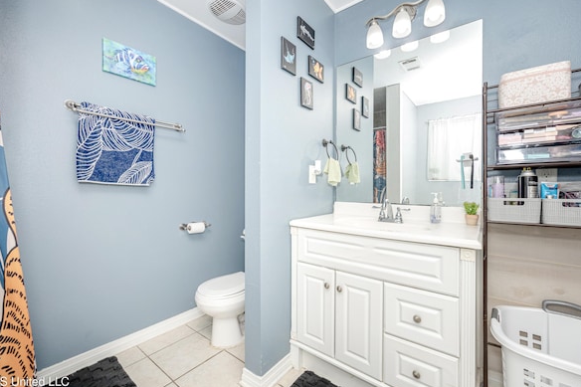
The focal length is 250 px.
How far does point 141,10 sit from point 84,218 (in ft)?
4.87

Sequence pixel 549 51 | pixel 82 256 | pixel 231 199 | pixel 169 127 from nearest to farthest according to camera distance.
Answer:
pixel 549 51 < pixel 82 256 < pixel 169 127 < pixel 231 199

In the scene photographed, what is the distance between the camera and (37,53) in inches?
54.6

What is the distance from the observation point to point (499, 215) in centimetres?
110

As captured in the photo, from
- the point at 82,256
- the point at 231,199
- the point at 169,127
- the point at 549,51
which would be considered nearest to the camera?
the point at 549,51

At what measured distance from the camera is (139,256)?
1.83 metres

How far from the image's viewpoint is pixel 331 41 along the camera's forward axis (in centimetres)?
192

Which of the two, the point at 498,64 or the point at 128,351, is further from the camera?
the point at 128,351

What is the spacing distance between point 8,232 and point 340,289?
1500mm

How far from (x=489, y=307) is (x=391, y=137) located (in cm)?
117

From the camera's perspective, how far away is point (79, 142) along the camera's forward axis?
1493mm

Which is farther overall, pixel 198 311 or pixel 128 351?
pixel 198 311

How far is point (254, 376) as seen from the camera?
4.49ft

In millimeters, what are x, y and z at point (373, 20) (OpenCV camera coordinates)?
(558, -1158, 1603)

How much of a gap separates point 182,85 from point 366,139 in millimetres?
1529

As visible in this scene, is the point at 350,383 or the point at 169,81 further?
the point at 169,81

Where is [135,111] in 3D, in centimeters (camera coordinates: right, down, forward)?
(-108, -58, 178)

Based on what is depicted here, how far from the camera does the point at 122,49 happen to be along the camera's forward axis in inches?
66.6

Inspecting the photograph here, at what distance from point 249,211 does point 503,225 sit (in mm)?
1396

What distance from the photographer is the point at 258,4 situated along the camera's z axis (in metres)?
1.30

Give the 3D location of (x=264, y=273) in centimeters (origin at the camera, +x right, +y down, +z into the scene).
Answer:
(-14, 43, 135)

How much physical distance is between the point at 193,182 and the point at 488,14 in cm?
228

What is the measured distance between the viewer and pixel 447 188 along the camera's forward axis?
1506mm
